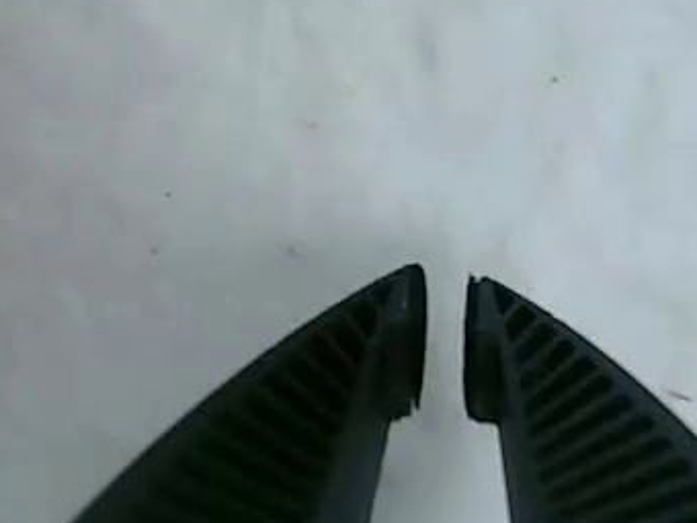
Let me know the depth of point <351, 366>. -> Around 11.4cm.
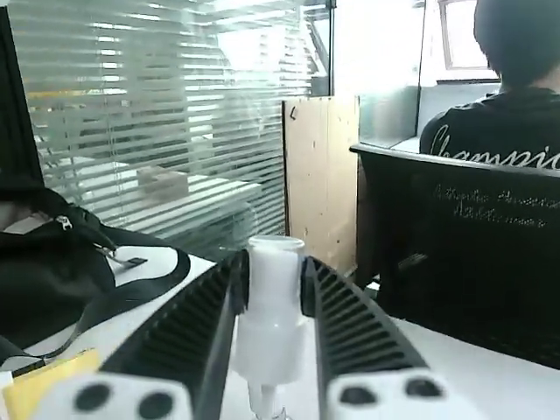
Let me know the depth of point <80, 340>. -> Around 49.8cm.
